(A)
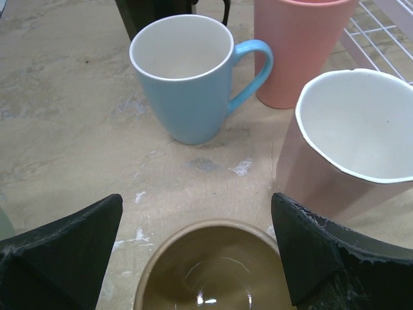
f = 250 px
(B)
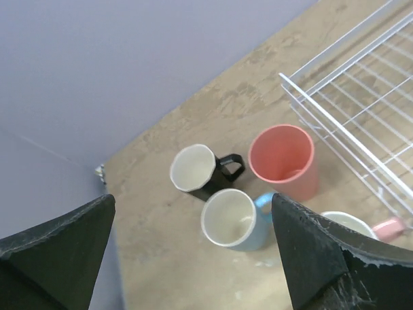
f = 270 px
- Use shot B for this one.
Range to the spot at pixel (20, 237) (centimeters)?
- 8.4 centimetres
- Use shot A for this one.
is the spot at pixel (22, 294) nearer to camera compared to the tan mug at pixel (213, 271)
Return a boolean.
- True
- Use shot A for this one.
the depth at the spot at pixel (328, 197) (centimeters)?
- 15.7 centimetres
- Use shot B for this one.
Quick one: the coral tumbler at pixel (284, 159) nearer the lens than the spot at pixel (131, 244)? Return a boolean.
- True
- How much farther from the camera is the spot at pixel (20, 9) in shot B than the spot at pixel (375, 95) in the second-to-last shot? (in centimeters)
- 28.3 centimetres
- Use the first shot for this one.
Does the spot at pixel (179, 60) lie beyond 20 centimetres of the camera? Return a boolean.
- True
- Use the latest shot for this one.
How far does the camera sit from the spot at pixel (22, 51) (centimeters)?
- 49.5 centimetres
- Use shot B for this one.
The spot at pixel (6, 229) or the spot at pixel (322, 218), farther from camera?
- The spot at pixel (6, 229)
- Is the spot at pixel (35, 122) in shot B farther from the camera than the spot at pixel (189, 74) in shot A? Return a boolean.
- True
